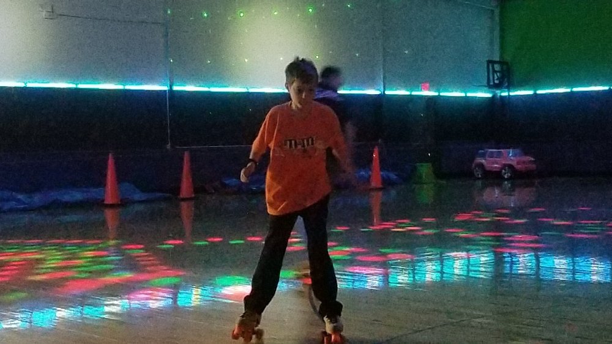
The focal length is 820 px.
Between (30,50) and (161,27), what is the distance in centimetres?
258

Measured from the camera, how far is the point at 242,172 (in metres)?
3.77

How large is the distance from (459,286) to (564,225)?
4058mm

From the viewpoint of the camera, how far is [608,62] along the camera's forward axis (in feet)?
64.8

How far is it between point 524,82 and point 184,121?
1020cm

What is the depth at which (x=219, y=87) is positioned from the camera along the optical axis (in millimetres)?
15852

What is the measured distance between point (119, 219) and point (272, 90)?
6619mm

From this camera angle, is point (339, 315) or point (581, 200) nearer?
point (339, 315)

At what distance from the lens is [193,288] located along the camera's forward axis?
5305 mm

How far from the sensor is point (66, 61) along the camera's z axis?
541 inches

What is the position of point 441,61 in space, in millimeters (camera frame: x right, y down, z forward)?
(3429, -2802, 20719)

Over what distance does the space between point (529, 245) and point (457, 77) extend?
14.5 meters

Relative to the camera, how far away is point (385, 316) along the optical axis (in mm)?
4246

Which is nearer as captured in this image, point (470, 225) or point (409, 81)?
point (470, 225)

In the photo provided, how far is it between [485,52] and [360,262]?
16510 mm

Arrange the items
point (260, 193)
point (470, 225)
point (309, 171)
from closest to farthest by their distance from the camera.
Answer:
point (309, 171) < point (470, 225) < point (260, 193)

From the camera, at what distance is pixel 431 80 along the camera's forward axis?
20484 millimetres

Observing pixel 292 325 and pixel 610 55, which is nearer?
pixel 292 325

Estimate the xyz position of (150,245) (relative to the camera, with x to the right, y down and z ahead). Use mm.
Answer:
(-1498, 706, 7875)

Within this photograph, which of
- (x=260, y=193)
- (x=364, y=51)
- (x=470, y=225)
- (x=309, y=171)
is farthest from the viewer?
(x=364, y=51)

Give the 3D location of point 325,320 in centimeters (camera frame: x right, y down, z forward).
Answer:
(9, 69, 379)

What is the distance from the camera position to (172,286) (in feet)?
17.8

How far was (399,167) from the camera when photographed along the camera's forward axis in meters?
19.1
